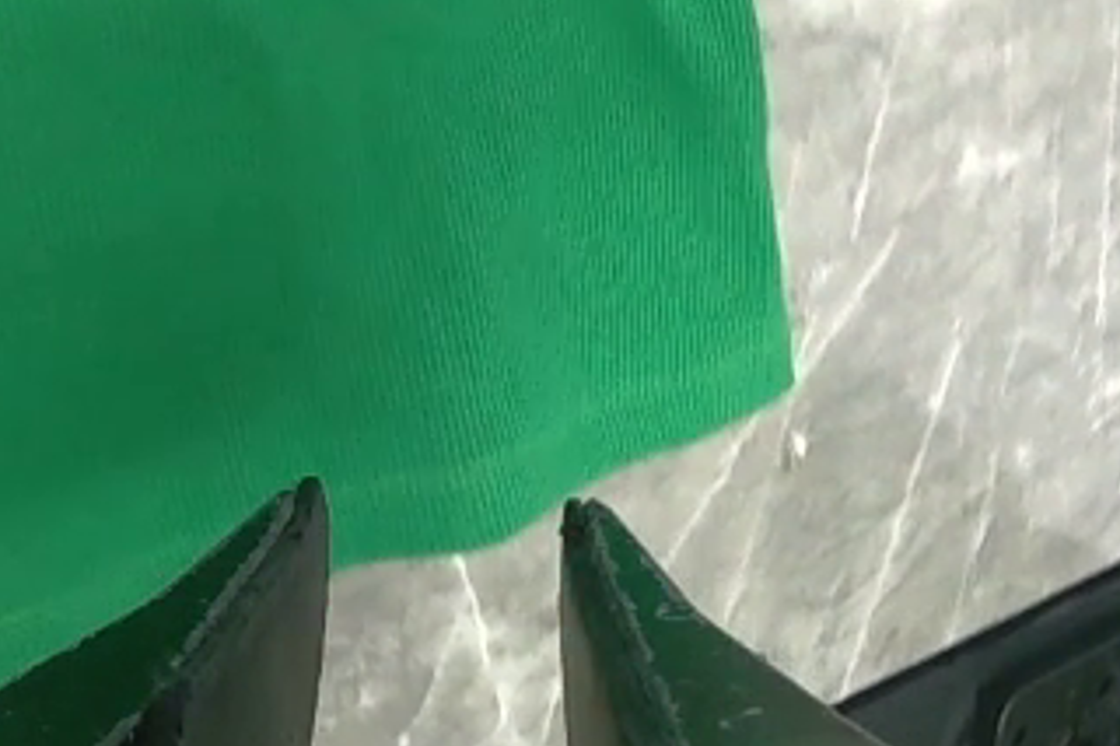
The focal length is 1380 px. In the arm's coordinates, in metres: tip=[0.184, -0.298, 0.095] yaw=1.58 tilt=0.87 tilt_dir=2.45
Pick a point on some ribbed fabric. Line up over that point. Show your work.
Ribbed fabric: pixel (68, 29)
Spot straight below the gripper: (147, 369)
Offset right in the picture ≈ -0.009 m
Offset up in the picture ≈ 0.051 m
Picture right, in the arm's axes = (cos(yaw), sin(yaw)) = (cos(1.58), sin(1.58)) = (-0.009, 1.000)
Picture up, in the arm's axes = (-sin(yaw), cos(yaw)) = (-1.000, -0.009)
Move = offset right · picture right + offset up · picture up = -0.009 · (-0.009, 1.000) + 0.051 · (-1.000, -0.009) = (-0.051, -0.009) m
Target = tip + move = (0.184, -0.298) + (-0.051, -0.009) = (0.133, -0.307) m
Distance to move = √((-0.051)² + (-0.009)²) = 0.052 m
Lined up already (within 0.02 m)? 0.052 ≥ 0.02, so no
